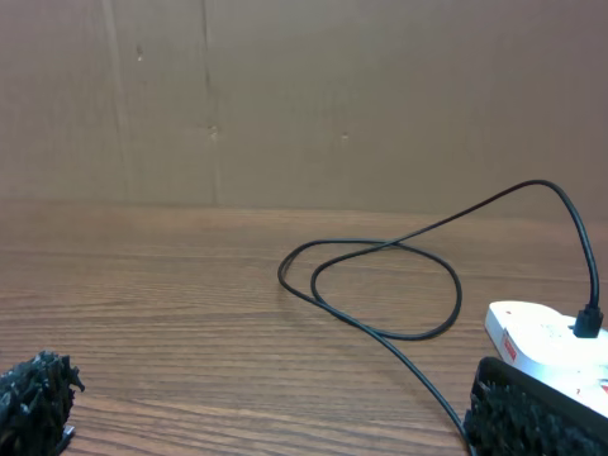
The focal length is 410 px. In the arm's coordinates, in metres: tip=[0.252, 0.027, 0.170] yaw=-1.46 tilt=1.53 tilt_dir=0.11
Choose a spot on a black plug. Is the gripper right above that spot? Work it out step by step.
Black plug: pixel (589, 317)
Going straight down, the gripper lands: below the picture
Gap right in the picture ≈ 0.211 m
Gap up in the picture ≈ 0.152 m
Picture right, in the arm's axes = (cos(yaw), sin(yaw)) = (cos(-1.46), sin(-1.46)) = (0.111, -0.994)
Picture up, in the arm's axes = (-sin(yaw), cos(yaw)) = (0.994, 0.111)
Move = gap right × picture right + gap up × picture up = 0.211 × (0.111, -0.994) + 0.152 × (0.994, 0.111) = (0.175, -0.193) m
Target = tip + move = (0.252, 0.027) + (0.175, -0.193) = (0.427, -0.166) m
Length of the move = √(0.175² + (-0.193)²) = 0.261 m
Lined up (within 0.02 m)? 0.261 ≥ 0.02, so no
